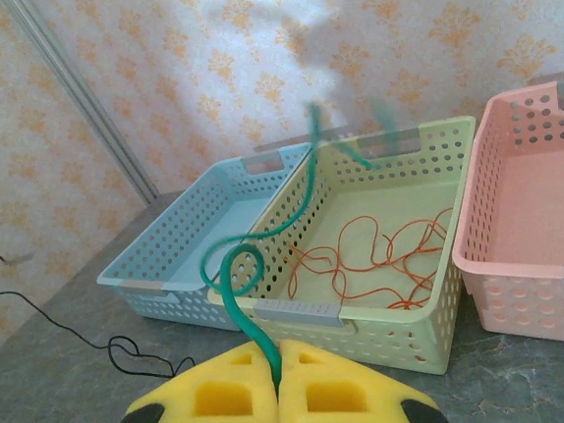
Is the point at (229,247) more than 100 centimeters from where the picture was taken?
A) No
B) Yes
A)
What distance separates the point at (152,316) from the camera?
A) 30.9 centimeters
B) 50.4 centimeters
B)
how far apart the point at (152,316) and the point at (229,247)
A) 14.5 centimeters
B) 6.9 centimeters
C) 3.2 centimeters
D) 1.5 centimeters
A)
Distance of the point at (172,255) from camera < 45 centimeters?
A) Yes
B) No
B)
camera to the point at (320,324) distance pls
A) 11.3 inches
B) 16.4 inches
A)
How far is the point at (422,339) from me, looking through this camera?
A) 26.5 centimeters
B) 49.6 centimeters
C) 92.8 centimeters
A)
